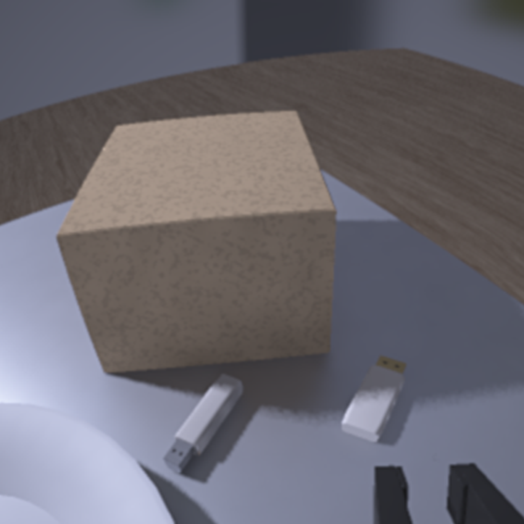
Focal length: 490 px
Operator: how far do my fingers have to go to hit the box located at (203, 244), each way
(in mm)
Robot: left 84 millimeters, then up 82 millimeters, then forward 53 millimeters
Operator: Is my hand nearer to the plug located at (374, 399) or to the plug located at (203, 421)?
Robot: the plug located at (374, 399)
Operator: Find the left/right offset of pixel (158, 292) relative to the tips of the gripper. (in mm)
Robot: left 108 millimeters
Operator: How far from the tips of my gripper is pixel (83, 510) (mm)?
Robot: around 133 millimeters
